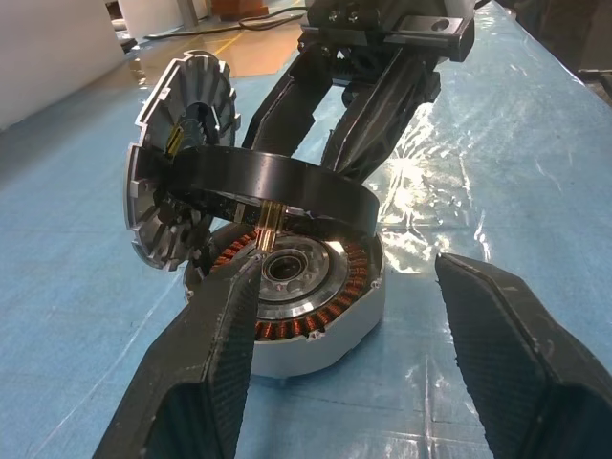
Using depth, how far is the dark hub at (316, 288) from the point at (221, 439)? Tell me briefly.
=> Around 0.097 m.
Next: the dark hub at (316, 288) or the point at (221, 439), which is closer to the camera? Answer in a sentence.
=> It looks like the point at (221, 439) is nearer.
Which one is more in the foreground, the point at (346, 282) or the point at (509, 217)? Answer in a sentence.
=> The point at (346, 282) is closer.
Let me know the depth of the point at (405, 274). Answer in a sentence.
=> It's roughly 0.199 m from the lens.
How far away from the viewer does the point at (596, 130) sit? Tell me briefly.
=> Depth: 0.280 m.
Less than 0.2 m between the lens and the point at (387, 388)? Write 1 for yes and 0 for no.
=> 1
